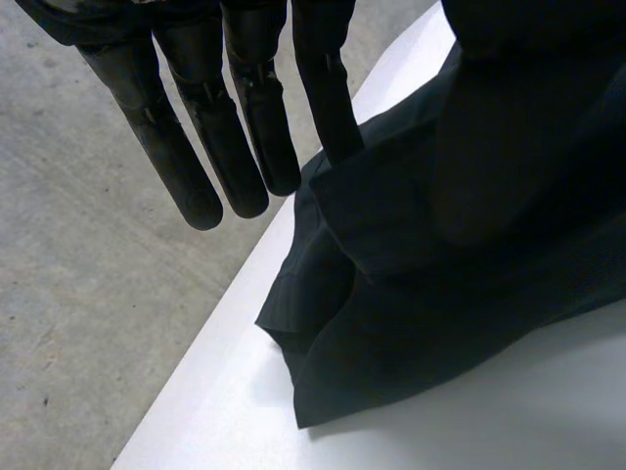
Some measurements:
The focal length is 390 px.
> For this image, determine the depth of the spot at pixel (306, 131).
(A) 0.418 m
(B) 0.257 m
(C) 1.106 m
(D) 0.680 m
(D) 0.680 m
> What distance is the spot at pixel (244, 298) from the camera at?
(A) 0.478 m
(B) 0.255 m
(A) 0.478 m
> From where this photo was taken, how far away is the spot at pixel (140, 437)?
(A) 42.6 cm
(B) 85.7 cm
(A) 42.6 cm
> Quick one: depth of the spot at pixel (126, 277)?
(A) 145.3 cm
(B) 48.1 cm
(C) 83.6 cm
(B) 48.1 cm
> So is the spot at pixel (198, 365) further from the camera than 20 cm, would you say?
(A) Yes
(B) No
(A) Yes
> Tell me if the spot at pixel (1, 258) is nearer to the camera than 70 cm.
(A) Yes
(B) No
(A) Yes
